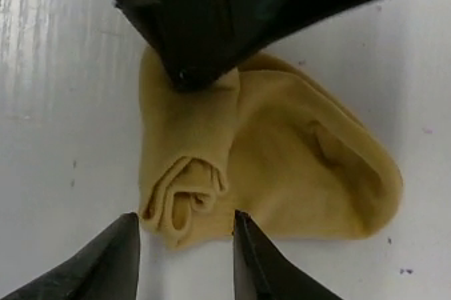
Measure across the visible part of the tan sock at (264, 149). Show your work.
True size ≈ 9.1 cm
Opposite edges: (143, 149), (383, 149)
Apparent size = 383 - 143 = 240 px
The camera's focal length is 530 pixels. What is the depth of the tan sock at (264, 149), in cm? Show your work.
Distance = focal length × true size / apparent size = 530 × 9.1 / 240 = 20.1 cm
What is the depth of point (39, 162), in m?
0.204
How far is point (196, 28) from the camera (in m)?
0.151
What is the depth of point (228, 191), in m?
0.201
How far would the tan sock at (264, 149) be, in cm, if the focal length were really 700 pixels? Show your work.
Distance = focal length × true size / apparent size = 700 × 9.1 / 240 = 26.5 cm
